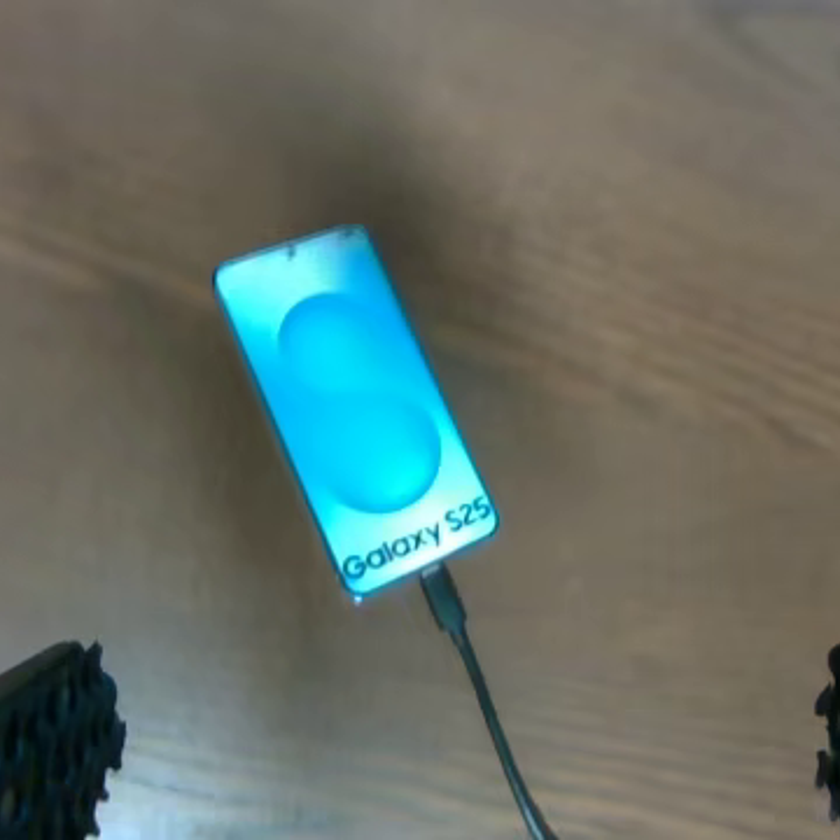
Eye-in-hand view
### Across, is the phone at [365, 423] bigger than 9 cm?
no

